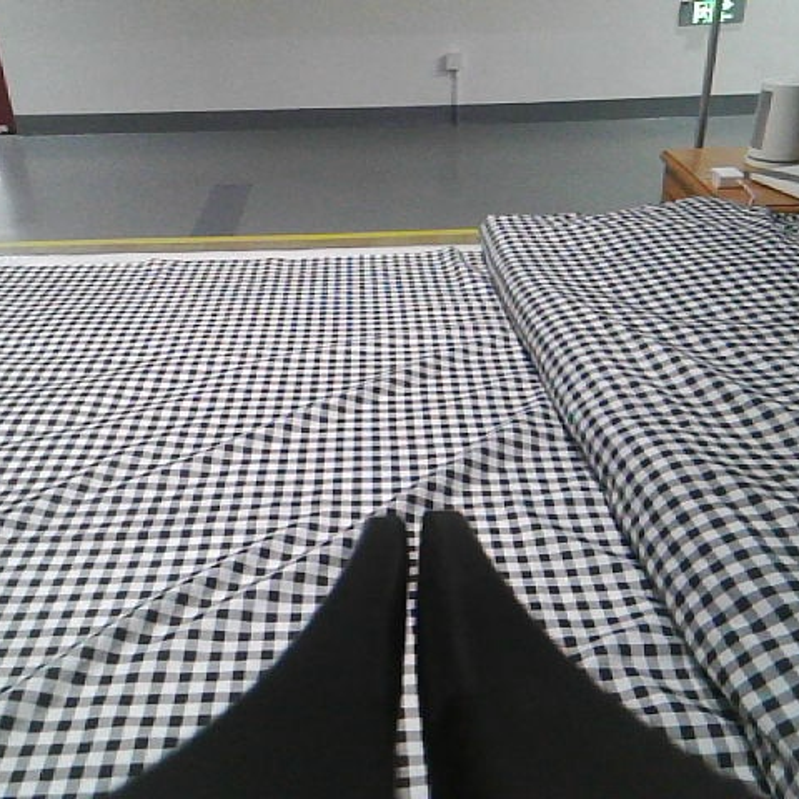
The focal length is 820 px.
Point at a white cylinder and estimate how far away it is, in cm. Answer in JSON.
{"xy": [786, 100], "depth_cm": 187.7}
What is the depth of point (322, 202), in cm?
360.5
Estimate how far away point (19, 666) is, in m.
0.67
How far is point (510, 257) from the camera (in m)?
1.29
